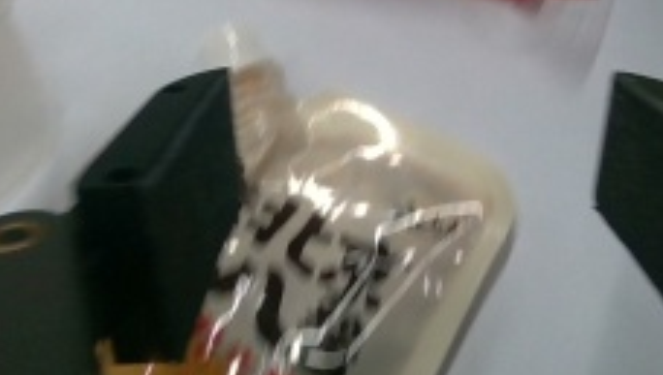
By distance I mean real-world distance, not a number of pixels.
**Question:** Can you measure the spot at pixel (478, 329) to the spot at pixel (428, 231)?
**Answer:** 2.6 centimeters

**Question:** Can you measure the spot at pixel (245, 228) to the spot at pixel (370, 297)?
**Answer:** 3.4 centimeters

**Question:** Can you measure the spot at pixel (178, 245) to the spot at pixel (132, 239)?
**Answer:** 0.8 centimeters

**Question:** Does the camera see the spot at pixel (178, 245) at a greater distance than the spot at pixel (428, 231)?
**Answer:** nope

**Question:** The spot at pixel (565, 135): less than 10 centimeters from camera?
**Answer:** nope

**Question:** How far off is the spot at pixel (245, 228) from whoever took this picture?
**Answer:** 15.5 centimeters

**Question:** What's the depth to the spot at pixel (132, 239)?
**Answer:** 7.8 centimeters

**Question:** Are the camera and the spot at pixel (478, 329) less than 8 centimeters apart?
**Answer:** nope

